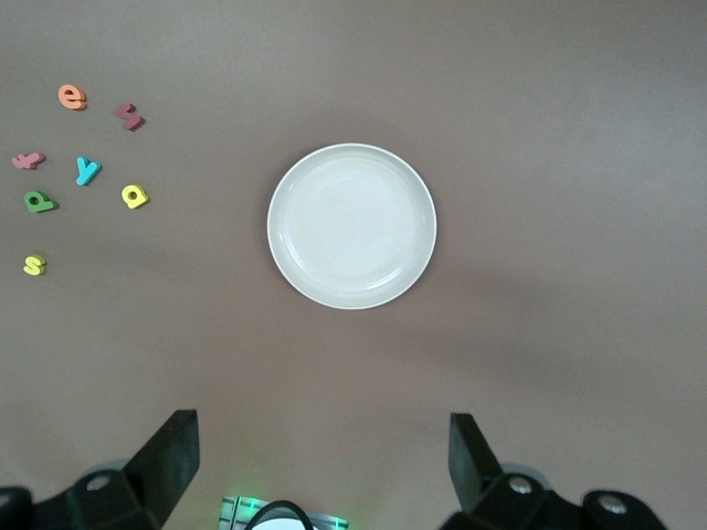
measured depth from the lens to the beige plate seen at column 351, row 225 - 0.52 m
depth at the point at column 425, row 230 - 0.51 m
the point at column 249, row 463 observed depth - 0.62 m
